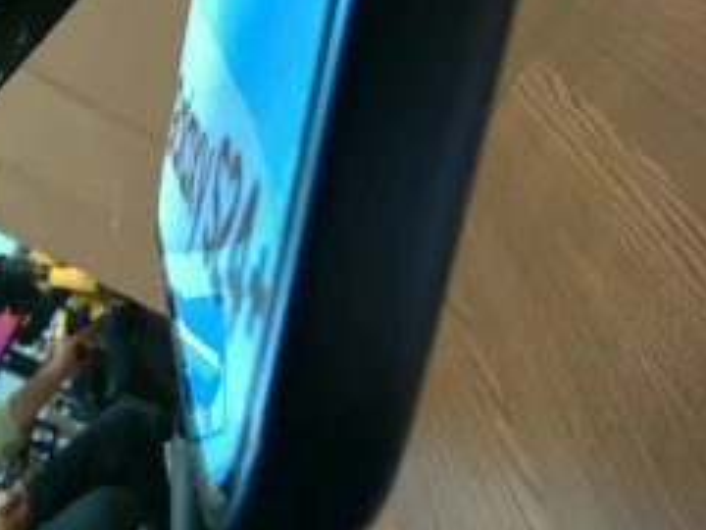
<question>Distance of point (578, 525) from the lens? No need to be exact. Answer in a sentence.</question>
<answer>I'd say 49cm.</answer>
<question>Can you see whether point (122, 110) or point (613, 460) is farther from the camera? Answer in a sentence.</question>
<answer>The more distant is point (122, 110).</answer>
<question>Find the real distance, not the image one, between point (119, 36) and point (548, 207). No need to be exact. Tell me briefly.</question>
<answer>Estimated: 38cm.</answer>
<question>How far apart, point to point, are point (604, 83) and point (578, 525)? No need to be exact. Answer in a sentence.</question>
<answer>The distance is about 32cm.</answer>
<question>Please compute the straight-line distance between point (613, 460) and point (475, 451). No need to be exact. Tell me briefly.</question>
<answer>Best guess: 13cm.</answer>
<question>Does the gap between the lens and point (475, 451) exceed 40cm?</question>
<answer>Yes</answer>
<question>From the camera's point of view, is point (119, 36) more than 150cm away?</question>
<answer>No</answer>
